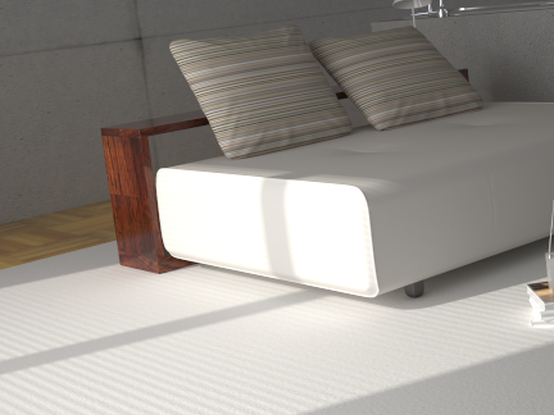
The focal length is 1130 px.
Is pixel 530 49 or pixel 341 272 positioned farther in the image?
pixel 530 49

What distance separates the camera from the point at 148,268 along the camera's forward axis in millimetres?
5739

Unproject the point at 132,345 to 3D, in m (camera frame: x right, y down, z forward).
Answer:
(-0.55, 0.53, 4.53)

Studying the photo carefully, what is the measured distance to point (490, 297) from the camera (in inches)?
176

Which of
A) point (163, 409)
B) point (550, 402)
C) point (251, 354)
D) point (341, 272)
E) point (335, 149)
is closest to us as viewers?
point (550, 402)

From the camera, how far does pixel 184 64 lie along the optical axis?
5652 millimetres

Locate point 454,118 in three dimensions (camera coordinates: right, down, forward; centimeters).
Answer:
(96, -48, 604)

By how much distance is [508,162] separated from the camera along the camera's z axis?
187 inches

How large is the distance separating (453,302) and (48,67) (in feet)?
13.9

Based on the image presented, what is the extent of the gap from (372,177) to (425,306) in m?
0.55

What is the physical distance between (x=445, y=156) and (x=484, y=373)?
136cm

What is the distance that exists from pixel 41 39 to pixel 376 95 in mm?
2827

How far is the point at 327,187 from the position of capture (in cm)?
448

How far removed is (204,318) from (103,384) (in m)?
0.75

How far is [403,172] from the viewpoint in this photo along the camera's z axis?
4.54 metres

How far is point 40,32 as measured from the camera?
25.4ft

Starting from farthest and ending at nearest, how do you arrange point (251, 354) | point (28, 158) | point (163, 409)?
point (28, 158) → point (251, 354) → point (163, 409)

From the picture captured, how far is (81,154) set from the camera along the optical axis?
26.2ft

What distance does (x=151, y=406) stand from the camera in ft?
12.5

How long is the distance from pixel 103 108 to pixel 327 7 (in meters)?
2.14

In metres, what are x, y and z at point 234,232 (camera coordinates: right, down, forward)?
(-0.18, 0.11, 5.07)

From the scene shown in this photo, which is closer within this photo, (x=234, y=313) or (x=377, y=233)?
(x=377, y=233)

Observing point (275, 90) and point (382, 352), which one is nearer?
point (382, 352)
